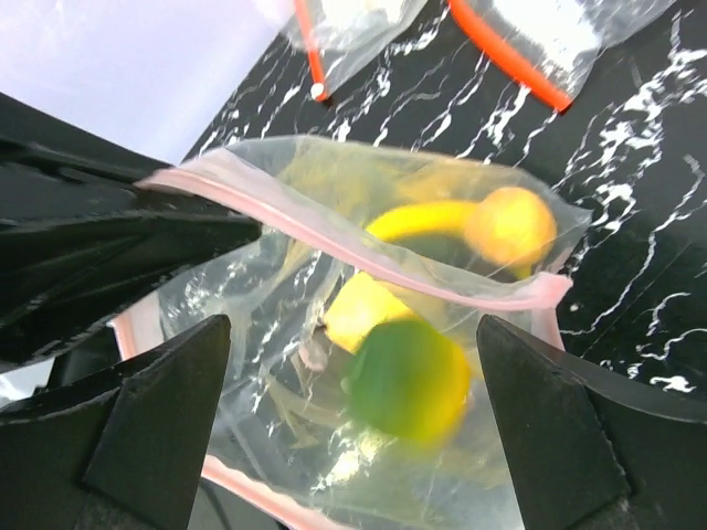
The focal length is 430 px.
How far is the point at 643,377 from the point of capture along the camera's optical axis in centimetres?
30.7

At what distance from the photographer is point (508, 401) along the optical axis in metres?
0.120

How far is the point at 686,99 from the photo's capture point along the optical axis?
345 millimetres

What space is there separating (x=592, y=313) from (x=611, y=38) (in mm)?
250

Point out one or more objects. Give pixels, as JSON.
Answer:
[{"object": "blurred green round fruit", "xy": [409, 374]}]

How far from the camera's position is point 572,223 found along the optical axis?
14.17 inches

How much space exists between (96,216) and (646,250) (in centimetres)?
36.4

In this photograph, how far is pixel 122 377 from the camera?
0.301 ft

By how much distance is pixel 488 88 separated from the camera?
43.8cm

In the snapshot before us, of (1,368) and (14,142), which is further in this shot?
(1,368)

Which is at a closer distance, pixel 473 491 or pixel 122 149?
pixel 122 149

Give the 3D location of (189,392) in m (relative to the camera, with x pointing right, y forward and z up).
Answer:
(-0.044, 0.113, -0.032)

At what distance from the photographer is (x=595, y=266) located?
0.343 metres

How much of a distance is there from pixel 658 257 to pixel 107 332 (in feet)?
1.684

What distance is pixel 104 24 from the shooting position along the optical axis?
0.545m

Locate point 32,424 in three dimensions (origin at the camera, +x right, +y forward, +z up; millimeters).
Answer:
(-46, 61, -22)

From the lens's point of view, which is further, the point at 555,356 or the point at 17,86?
the point at 17,86

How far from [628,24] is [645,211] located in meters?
0.176
